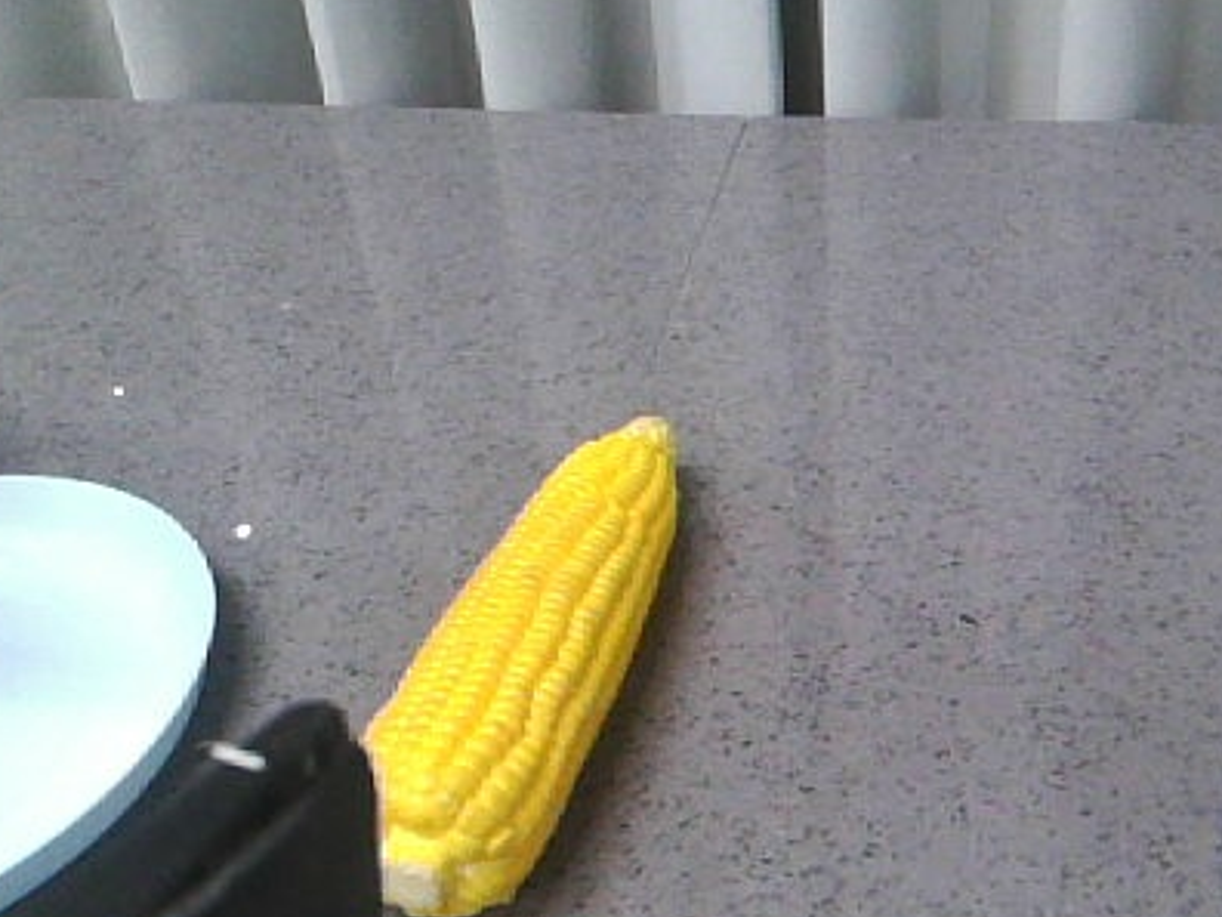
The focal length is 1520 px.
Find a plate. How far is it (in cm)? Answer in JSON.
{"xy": [7, 628], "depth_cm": 44.7}
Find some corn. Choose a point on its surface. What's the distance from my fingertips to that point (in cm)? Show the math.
Where the fingertips would meet: pixel (822, 801), depth ≈ 11.7 cm
Corn: pixel (479, 742), depth ≈ 34.5 cm
Ahead = object depth − fingertip depth = 34.5 − 11.7 = 22.8 cm
Right of the fingertips ≈ -7.2 cm
Down from the fingertips ≈ 4.9 cm
Total distance = √(ahead² + right² + down²) = √(22.8² + (-7.2)² + 4.9²) = 24.4 cm
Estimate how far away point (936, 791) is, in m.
0.39
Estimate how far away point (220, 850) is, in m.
0.09
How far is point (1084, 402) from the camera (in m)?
0.53
